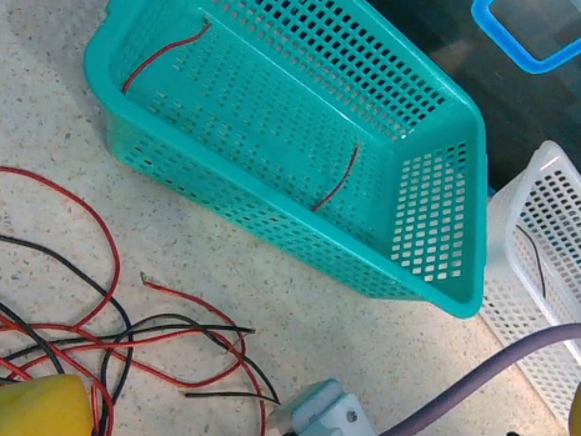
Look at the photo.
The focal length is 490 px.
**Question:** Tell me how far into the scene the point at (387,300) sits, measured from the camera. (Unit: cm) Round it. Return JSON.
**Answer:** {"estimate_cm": 45}

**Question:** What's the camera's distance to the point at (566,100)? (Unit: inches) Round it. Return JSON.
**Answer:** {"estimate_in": 22}

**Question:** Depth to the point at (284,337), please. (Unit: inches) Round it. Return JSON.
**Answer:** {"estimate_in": 16}

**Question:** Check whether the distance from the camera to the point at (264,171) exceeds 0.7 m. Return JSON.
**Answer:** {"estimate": false}

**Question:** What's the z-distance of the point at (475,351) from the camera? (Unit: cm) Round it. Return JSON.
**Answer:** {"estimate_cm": 55}

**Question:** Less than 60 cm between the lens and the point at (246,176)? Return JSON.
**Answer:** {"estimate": true}

